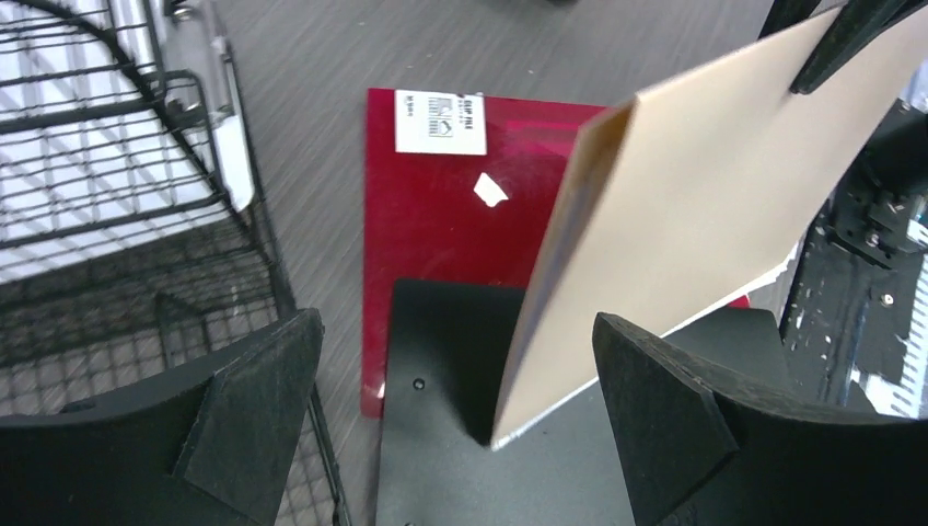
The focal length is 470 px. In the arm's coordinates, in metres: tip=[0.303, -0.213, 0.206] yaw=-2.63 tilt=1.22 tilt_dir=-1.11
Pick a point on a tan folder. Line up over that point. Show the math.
Tan folder: pixel (707, 167)
Spot straight below the gripper: (419, 382)
Error right in the picture ≈ 0.099 m
Error up in the picture ≈ 0.064 m
Picture right, in the arm's axes = (cos(yaw), sin(yaw)) = (cos(-2.63), sin(-2.63)) = (-0.872, -0.490)
Picture up, in the arm's axes = (-sin(yaw), cos(yaw)) = (0.490, -0.872)
Move = error right × picture right + error up × picture up = 0.099 × (-0.872, -0.490) + 0.064 × (0.490, -0.872) = (-0.055, -0.104) m
Target = tip + move = (0.303, -0.213) + (-0.055, -0.104) = (0.248, -0.317) m
Length of the move = √((-0.055)² + (-0.104)²) = 0.118 m
Already lined up (within 0.02 m)? 0.118 ≥ 0.02, so no
